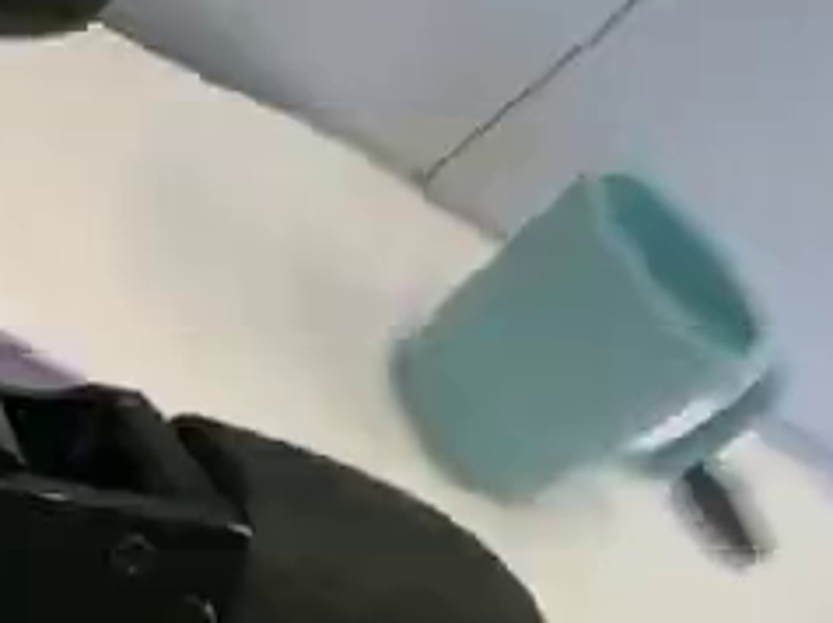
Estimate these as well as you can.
Is the mug small enough across to fit a 0.2 m opening? True or false?
=> True
